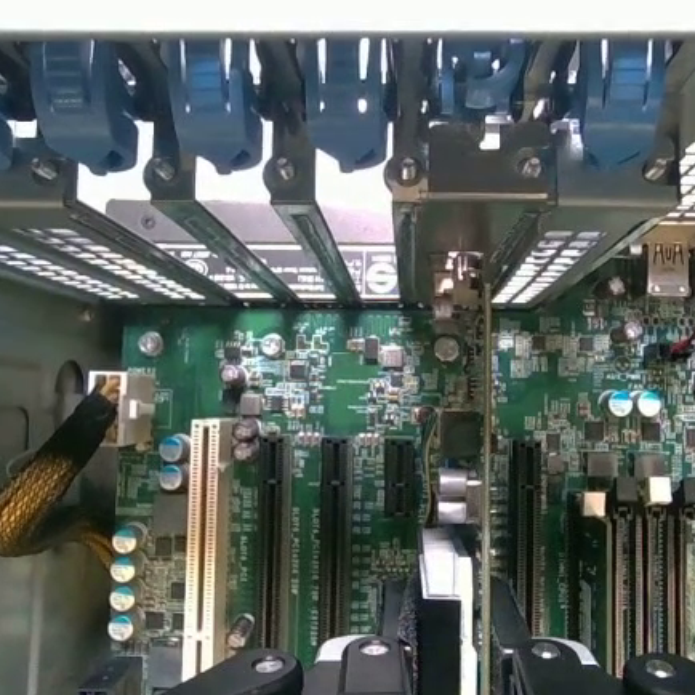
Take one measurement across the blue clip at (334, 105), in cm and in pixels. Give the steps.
Physical span ≈ 1.1 cm
Opposite edges: (306, 107), (383, 102)
Span in pixels = √((383 − 306)² + (107 − 102)²) = 77 px
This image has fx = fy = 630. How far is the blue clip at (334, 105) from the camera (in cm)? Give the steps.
Distance = focal length × physical span / span in pixels = 630 × 1.1 / 77 = 9.0 cm
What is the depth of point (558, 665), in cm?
10.2
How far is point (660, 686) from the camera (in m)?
0.096
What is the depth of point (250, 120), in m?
0.096
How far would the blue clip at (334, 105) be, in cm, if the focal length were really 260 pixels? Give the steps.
Distance = focal length × physical span / span in pixels = 260 × 1.1 / 77 = 3.7 cm
